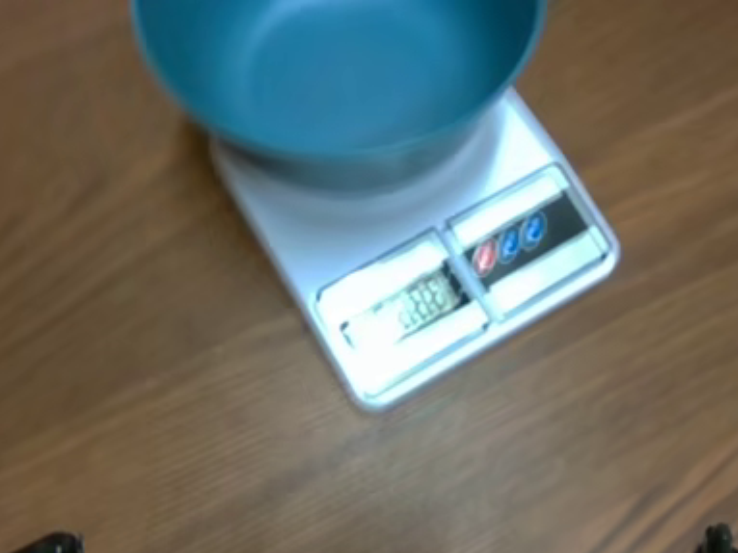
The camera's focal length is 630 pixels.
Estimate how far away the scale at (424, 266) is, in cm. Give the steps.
Physical span ≈ 15.5 cm
Edge pixels: (287, 285), (543, 131)
Apparent span = √((543 - 287)² + (285 - 131)²) = 299 px
Depth = focal length · physical span / apparent span = 630 · 15.5 / 299 = 32.7 cm
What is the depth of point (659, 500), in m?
0.299
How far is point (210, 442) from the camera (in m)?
0.303
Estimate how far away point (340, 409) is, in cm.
30.8
